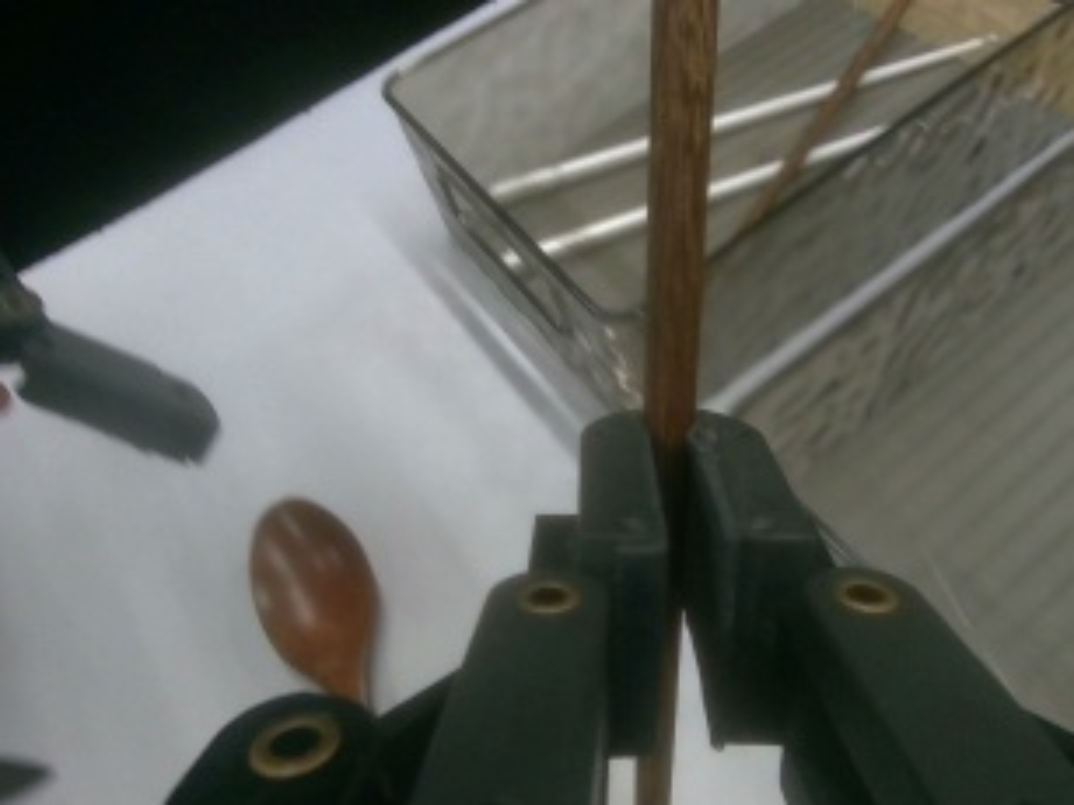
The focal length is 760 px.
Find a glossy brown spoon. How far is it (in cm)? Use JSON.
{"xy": [313, 575], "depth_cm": 24.7}
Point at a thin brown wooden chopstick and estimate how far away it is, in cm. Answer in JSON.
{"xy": [666, 407], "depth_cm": 8.7}
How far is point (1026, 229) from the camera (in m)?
0.240
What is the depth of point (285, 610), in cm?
24.5
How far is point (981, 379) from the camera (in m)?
0.268
